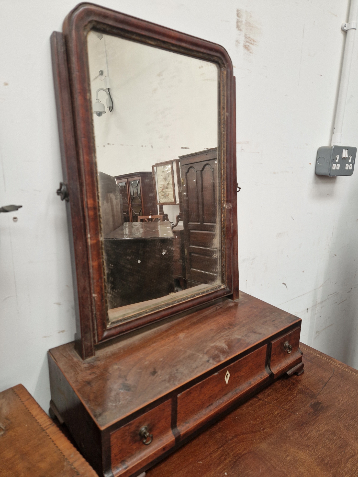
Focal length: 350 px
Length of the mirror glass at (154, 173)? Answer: around 45.0 cm
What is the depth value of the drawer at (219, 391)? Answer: around 55.2 cm
